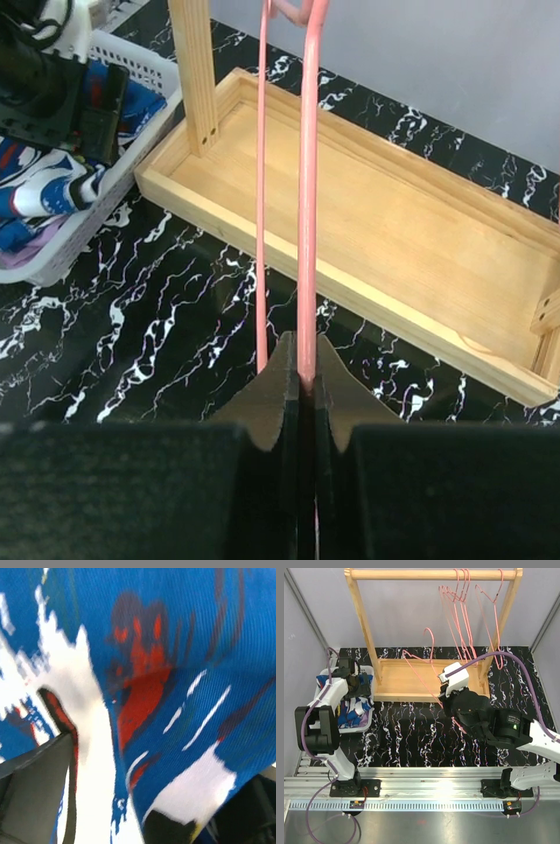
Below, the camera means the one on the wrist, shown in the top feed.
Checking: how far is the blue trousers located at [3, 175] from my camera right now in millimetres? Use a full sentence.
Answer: From the lens, the blue trousers located at [3, 175] are about 533 mm away.
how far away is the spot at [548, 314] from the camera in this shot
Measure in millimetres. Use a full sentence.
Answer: The camera sees the spot at [548, 314] at a depth of 534 mm.
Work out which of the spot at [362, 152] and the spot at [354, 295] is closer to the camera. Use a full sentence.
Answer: Comparing how far the spot at [362, 152] and the spot at [354, 295] are from the camera, the nearer is the spot at [354, 295].
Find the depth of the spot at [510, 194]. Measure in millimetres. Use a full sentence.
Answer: Along the camera's viewing axis, the spot at [510, 194] is 670 mm out.
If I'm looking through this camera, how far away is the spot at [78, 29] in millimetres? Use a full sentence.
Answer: Judging by eye, the spot at [78, 29] is 460 mm from the camera.
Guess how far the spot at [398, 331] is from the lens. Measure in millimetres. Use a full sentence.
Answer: The distance from the camera to the spot at [398, 331] is 547 mm.
